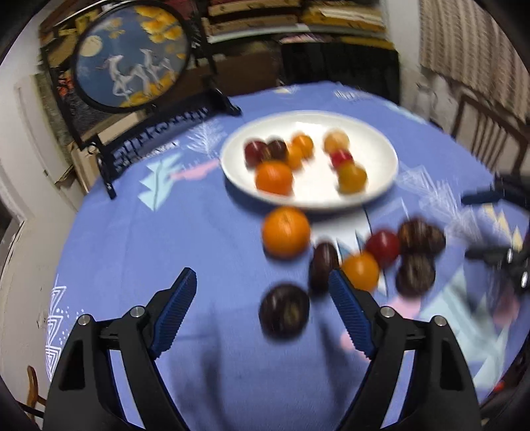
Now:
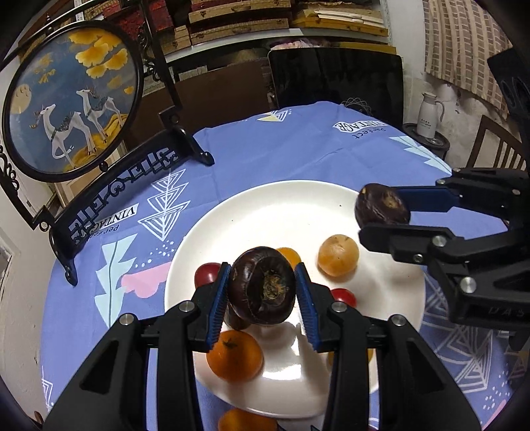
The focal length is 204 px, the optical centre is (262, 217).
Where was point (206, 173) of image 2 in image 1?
[237, 119]
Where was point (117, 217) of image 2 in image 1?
[158, 150]
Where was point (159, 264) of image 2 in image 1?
[207, 162]
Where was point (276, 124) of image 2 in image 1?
[287, 94]
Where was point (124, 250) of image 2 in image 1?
[169, 162]
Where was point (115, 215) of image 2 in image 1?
[156, 149]
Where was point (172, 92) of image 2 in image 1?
[211, 63]
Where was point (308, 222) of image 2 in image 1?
[315, 134]
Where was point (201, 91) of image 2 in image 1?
[218, 75]
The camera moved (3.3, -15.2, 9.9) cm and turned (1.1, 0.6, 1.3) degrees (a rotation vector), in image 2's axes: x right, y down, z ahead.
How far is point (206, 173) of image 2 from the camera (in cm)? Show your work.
In image 1: (237, 119)
Lens distortion: too large to triangulate
Depth: about 38.1 cm
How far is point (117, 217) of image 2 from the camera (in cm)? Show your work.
In image 1: (158, 150)
Lens distortion: too large to triangulate
Depth: about 34.1 cm
